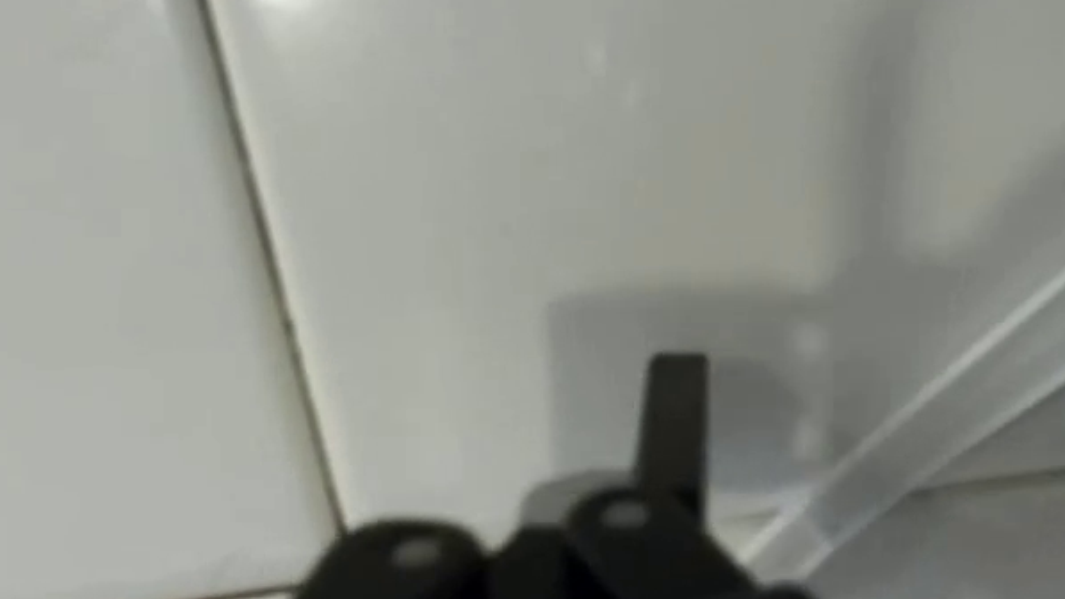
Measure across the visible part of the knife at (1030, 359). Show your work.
Actual size: about 1.3 cm
Endpoints: (1001, 321), (1055, 392)
Size in pixels = sqrt((1055 - 1001)^2 + (392 - 321)^2) = 89 px
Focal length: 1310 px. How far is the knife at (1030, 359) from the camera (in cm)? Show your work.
Depth = focal length * actual size / size in pixels = 1310 * 1.3 / 89 = 19.1 cm
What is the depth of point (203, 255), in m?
0.162
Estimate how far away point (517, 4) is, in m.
0.155
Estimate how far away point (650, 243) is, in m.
0.166
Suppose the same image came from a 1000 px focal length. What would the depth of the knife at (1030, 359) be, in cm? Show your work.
Depth = focal length * actual size / size in pixels = 1000 * 1.3 / 89 = 14.6 cm
